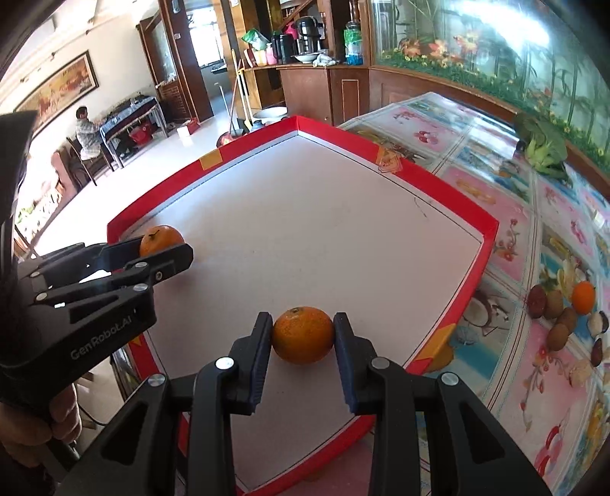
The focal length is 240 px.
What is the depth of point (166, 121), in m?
3.050
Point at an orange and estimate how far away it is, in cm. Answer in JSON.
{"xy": [304, 331], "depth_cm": 10.5}
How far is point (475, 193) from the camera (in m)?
0.204
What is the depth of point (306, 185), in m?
0.212
